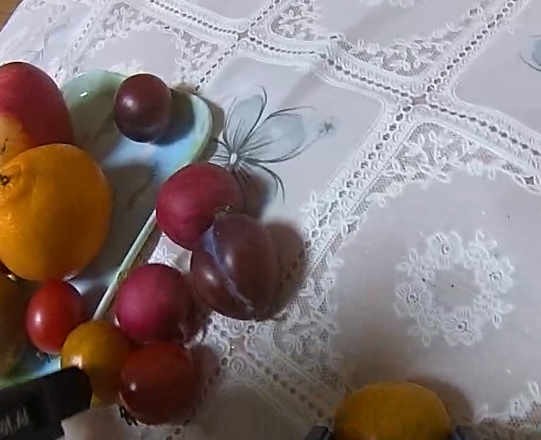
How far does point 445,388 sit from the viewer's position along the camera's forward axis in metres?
0.162

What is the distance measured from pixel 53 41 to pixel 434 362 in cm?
36.5

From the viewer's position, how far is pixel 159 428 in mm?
205

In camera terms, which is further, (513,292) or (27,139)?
(27,139)

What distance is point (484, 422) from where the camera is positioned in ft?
0.492

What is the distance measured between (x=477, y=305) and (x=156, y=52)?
247 millimetres

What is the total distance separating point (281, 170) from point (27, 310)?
0.450 ft

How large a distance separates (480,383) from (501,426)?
1.7 cm

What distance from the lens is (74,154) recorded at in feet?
0.790

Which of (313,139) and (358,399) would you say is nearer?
(358,399)

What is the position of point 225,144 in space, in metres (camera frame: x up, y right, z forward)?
(0.037, -0.023, 0.257)

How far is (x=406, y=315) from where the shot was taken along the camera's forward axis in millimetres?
180

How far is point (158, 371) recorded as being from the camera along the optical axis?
193 millimetres

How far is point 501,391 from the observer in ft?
0.500

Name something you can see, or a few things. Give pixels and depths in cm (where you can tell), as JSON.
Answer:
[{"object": "small orange fruit", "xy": [392, 438], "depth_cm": 11.4}, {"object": "white lace cloth", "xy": [525, 131]}]

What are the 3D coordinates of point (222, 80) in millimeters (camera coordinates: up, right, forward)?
(76, -29, 280)

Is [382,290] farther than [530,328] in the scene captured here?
Yes

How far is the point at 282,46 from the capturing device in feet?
0.897
